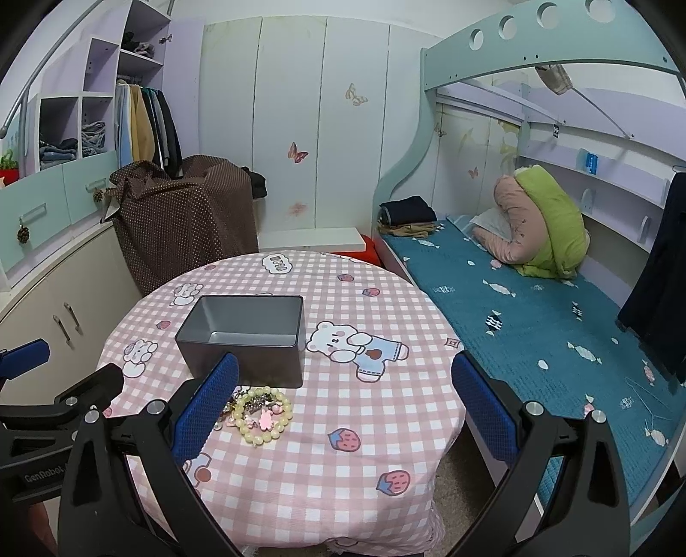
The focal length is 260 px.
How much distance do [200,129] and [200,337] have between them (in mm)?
1524

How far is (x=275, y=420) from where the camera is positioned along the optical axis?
24.4 cm

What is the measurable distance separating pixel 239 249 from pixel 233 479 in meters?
1.046

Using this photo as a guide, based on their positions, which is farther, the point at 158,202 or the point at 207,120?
the point at 207,120

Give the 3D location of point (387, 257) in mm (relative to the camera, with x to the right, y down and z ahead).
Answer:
(248, -119, 1447)

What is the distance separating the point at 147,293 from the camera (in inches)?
37.35

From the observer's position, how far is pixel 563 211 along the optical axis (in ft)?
3.283

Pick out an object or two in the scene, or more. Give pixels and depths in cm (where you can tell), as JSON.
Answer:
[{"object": "yellow bracelet", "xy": [264, 414]}, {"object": "tin", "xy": [245, 337], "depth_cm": 35.5}, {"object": "teal sheet", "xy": [515, 308], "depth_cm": 90.1}]

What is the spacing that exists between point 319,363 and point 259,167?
4.804ft

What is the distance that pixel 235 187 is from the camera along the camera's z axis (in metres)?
1.031

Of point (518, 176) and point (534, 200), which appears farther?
point (518, 176)

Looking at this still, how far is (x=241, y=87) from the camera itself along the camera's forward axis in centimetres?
118.4

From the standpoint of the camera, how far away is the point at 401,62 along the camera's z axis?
1219 millimetres

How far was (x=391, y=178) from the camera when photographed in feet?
5.211

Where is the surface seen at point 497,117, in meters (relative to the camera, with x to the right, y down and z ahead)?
(1.114, -1.165, 1.407)

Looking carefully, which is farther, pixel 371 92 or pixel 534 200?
pixel 371 92

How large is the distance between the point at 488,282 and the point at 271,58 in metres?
1.714

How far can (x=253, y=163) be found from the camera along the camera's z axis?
144.3 cm
